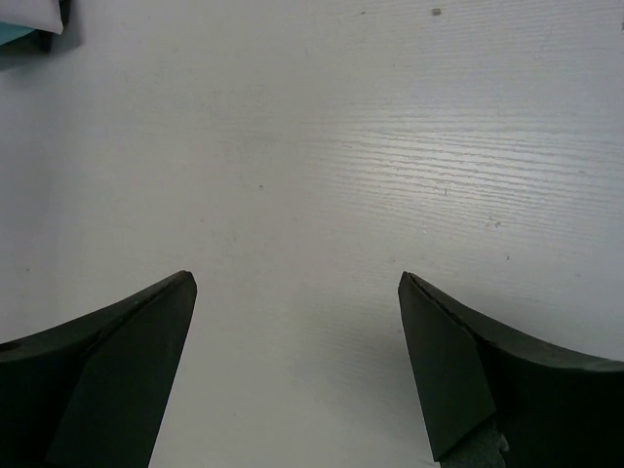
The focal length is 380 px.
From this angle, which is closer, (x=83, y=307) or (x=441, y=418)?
(x=441, y=418)

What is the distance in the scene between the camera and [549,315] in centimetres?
24.2

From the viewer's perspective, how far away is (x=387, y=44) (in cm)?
28.4

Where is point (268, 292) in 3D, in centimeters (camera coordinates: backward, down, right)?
(-32.9, 4.5, -3.8)

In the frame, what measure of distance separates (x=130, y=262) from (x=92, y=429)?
0.35 m

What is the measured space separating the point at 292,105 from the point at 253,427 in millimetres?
281

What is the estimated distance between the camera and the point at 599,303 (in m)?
0.23

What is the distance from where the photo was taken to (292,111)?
317mm

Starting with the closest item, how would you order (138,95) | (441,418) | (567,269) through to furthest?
(441,418) → (567,269) → (138,95)

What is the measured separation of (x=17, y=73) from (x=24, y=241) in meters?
0.21

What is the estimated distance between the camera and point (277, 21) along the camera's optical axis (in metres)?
0.32

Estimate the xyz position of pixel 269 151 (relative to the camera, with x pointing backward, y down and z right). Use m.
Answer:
(-0.326, -0.075, -0.036)

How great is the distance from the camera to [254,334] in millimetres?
335

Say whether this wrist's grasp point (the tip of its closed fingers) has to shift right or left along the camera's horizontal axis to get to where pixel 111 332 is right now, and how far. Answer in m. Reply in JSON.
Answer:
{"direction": "left", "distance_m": 0.041}

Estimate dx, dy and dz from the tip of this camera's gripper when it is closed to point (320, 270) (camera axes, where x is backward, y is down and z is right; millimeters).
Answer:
(-159, 8, 13)

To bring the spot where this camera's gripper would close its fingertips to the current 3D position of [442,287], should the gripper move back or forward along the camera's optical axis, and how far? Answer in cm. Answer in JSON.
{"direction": "forward", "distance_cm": 12.0}

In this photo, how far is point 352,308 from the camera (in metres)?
0.30

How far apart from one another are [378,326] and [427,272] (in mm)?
55

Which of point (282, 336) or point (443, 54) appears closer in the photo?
point (443, 54)

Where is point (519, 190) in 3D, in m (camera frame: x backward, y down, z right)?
(-0.248, -0.032, 0.136)

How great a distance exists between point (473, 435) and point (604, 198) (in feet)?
0.70

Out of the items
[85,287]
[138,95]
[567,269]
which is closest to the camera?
[567,269]

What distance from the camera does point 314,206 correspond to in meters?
0.31

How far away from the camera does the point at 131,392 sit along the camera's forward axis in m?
0.10

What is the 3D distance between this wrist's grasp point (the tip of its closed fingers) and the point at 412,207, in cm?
15.5

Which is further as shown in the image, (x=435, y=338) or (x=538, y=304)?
(x=538, y=304)

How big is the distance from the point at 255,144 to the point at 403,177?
0.13 meters
